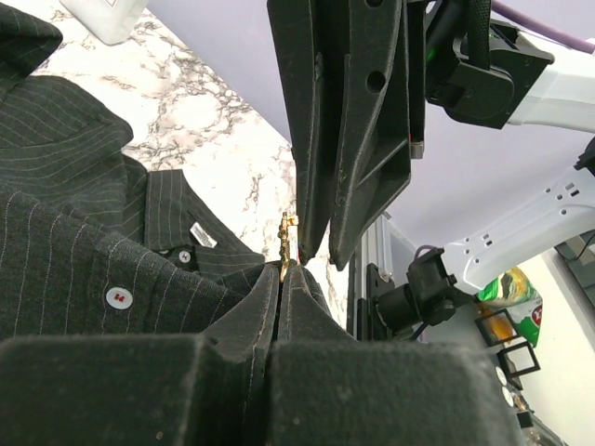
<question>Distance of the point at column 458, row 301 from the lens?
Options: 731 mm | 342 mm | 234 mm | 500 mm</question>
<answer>500 mm</answer>
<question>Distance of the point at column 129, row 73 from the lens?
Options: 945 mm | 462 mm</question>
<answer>462 mm</answer>
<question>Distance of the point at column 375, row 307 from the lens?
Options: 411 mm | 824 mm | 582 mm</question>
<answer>582 mm</answer>
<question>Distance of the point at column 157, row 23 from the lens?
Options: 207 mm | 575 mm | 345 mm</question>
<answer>575 mm</answer>
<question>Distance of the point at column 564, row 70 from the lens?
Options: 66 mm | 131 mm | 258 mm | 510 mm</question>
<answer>258 mm</answer>
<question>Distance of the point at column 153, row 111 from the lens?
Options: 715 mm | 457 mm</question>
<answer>457 mm</answer>
